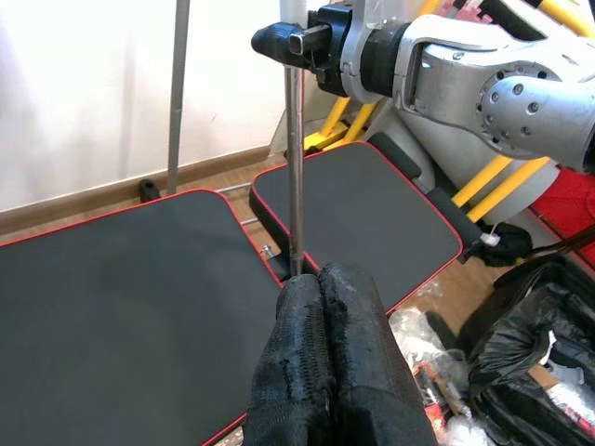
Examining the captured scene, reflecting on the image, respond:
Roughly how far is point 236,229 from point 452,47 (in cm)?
31.5

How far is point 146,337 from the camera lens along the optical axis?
346mm

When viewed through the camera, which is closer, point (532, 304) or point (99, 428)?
point (99, 428)

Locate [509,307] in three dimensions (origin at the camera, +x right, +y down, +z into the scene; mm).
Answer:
(534, 226, 966)

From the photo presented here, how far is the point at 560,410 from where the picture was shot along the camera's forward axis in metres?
0.823

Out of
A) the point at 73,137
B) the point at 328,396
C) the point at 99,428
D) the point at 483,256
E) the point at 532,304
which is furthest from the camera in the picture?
the point at 483,256

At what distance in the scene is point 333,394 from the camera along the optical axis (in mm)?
62

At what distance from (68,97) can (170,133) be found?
0.607 feet

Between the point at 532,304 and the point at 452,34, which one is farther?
the point at 532,304

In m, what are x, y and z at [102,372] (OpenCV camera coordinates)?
(-0.172, 0.131, 0.319)

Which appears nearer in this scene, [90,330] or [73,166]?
[90,330]

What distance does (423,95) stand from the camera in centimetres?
23.9

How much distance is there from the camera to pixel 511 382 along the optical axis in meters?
0.833

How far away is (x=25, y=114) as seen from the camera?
65.0 centimetres

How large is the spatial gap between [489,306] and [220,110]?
93.7 cm

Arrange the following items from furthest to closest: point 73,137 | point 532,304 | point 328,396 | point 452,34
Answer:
1. point 532,304
2. point 73,137
3. point 452,34
4. point 328,396

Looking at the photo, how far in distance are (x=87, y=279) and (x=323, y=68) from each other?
0.955 feet

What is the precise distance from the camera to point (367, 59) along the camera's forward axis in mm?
250

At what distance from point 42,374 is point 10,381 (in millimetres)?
21

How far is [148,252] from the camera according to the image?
15.65 inches

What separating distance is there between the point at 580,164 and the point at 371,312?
0.174 metres

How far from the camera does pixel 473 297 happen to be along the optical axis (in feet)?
3.887

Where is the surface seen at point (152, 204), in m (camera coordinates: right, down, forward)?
(-0.176, -0.018, 0.438)
